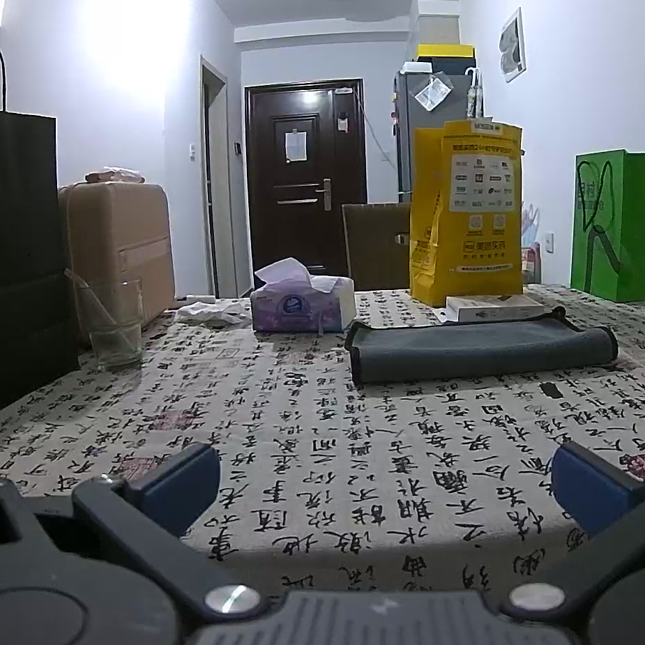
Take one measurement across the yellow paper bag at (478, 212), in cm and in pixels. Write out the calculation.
True span ~ 19.1 cm
Edges: (411, 213), (519, 212)
Span in the image = sqrt((519 - 411)**2 + (213 - 212)**2) = 108 px
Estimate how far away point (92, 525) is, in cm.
7.5
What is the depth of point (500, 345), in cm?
54.1
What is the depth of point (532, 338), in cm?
59.3
